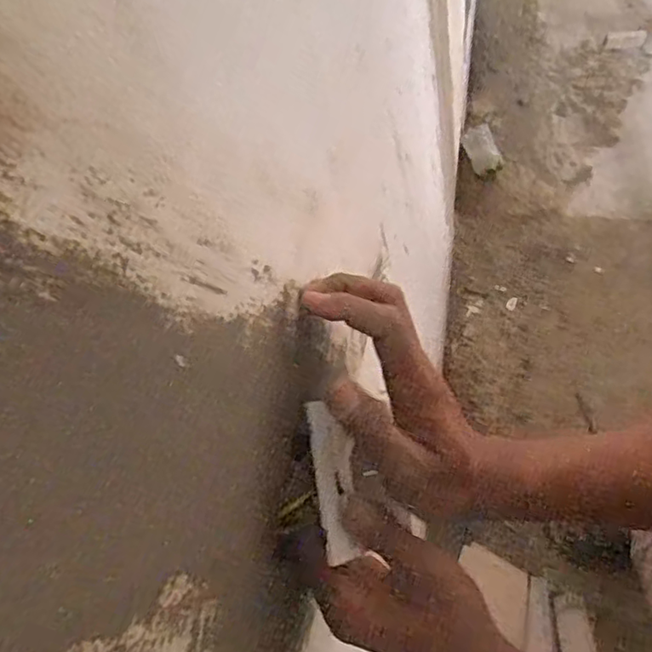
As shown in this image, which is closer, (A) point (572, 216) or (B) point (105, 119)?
(B) point (105, 119)

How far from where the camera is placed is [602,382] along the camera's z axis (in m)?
1.409

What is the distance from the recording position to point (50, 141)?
0.463 ft

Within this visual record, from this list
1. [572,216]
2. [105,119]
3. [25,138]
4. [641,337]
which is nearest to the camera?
[25,138]

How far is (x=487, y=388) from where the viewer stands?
147.8 cm

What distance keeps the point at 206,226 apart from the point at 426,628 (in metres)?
0.249

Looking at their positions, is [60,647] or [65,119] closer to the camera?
[65,119]

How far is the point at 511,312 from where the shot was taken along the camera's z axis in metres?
1.520

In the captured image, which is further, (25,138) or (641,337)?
(641,337)

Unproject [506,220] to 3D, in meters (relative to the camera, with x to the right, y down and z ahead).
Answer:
(0.503, -0.292, 1.585)

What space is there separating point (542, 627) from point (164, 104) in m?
1.091

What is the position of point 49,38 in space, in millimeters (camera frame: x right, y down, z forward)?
(-60, -63, 135)

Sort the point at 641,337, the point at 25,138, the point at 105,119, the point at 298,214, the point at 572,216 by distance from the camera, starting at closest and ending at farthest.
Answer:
the point at 25,138, the point at 105,119, the point at 298,214, the point at 641,337, the point at 572,216

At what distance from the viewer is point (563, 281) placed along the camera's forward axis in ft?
4.939

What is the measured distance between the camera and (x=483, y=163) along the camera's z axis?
1.610 m

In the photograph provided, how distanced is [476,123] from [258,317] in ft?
5.044

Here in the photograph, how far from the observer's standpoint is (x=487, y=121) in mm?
1632

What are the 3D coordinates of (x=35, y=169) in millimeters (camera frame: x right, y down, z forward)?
(-63, -35, 138)

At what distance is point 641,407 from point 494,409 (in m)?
0.367

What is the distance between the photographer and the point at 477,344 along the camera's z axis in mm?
1518

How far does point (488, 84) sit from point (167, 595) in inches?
67.71

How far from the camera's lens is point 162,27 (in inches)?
6.91

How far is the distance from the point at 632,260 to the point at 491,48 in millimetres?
744
